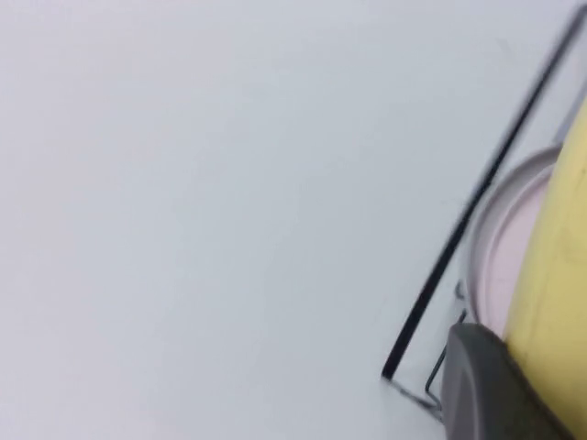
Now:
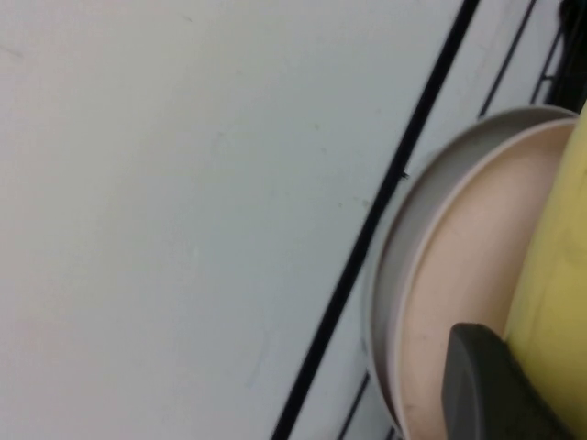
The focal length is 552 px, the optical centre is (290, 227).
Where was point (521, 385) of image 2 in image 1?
on the gripper
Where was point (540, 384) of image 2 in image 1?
on the gripper
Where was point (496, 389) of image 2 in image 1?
on the gripper
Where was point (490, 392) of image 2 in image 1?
on the gripper
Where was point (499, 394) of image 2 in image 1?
on the gripper
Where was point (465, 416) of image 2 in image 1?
on the gripper
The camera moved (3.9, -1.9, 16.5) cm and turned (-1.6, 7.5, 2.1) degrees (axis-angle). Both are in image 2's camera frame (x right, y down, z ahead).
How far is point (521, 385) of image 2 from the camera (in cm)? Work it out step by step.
Match in image 1: it moves with the camera, so can't triangulate
Estimated depth ≈ 8.7 cm
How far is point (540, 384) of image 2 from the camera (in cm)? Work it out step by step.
Match in image 1: it moves with the camera, so can't triangulate
Estimated depth ≈ 10.1 cm
